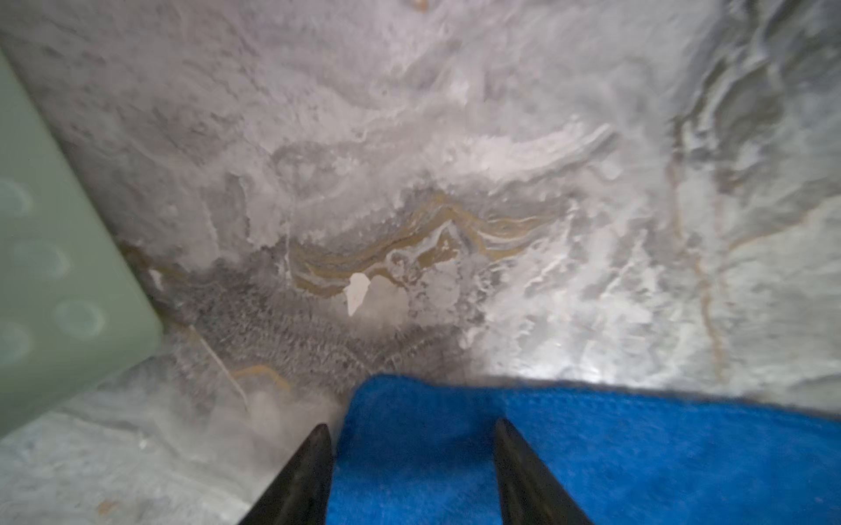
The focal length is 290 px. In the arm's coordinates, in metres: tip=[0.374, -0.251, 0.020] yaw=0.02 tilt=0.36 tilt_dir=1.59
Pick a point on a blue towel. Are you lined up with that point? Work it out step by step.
Blue towel: pixel (652, 460)
Where the gripper would land: (409, 435)
Error right in the image ≈ 0.081 m
Error up in the image ≈ -0.009 m
Image right, in the arm's axes = (cos(yaw), sin(yaw)) = (cos(0.02), sin(0.02)) = (1.000, 0.020)
Image up, in the arm's axes = (-sin(yaw), cos(yaw)) = (-0.020, 1.000)
Move = error right × image right + error up × image up = 0.081 × (1.000, 0.020) + (-0.009) × (-0.020, 1.000) = (0.081, -0.007) m
Target = tip + move = (0.374, -0.251) + (0.081, -0.007) = (0.455, -0.258) m
Distance to move = √(0.081² + (-0.007)²) = 0.081 m
Lined up (within 0.02 m)? 0.081 ≥ 0.02, so no
